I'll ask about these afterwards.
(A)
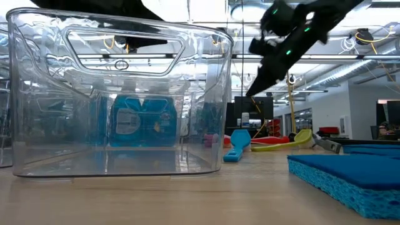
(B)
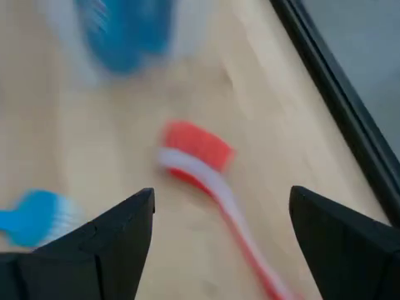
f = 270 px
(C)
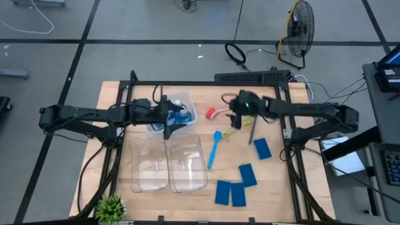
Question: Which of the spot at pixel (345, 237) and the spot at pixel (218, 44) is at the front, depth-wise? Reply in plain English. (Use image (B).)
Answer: Going with the spot at pixel (345, 237).

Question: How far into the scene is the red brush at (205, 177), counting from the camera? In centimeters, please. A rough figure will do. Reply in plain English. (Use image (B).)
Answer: Depth: 25 cm.

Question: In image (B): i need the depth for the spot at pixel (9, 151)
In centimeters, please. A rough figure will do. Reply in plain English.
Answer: 22 cm from the camera.

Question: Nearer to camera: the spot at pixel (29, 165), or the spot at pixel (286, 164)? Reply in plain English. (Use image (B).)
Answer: That would be the spot at pixel (29, 165).

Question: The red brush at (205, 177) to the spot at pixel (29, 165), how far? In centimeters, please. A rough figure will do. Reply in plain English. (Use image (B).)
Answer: Roughly 15 cm in a straight line.

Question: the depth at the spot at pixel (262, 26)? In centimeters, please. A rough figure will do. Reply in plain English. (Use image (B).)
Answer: Roughly 36 cm from the viewpoint.

